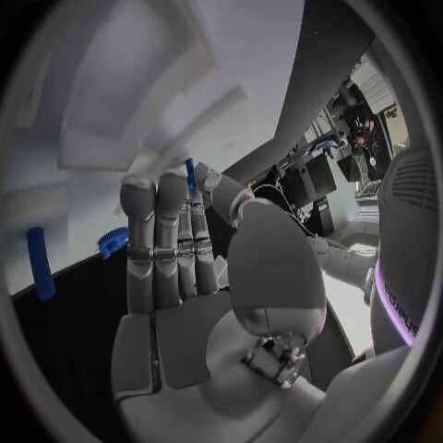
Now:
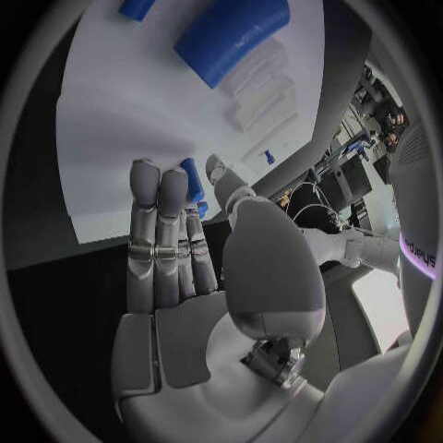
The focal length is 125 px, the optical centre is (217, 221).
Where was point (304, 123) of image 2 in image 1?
[261, 111]
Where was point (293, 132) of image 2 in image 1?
[242, 126]
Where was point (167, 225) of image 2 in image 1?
moved
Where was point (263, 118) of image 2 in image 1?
[148, 105]
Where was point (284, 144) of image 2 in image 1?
[227, 144]
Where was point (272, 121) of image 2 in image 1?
[180, 107]
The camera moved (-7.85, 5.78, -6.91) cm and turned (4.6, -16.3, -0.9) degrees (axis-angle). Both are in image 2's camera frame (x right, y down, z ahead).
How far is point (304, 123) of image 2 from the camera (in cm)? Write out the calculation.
Match in image 1: (261, 111)
Lens distortion: too large to triangulate
Estimated depth ≈ 16.6 cm
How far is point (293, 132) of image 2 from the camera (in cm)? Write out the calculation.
Match in image 1: (242, 126)
Lens distortion: too large to triangulate
Estimated depth ≈ 18.2 cm
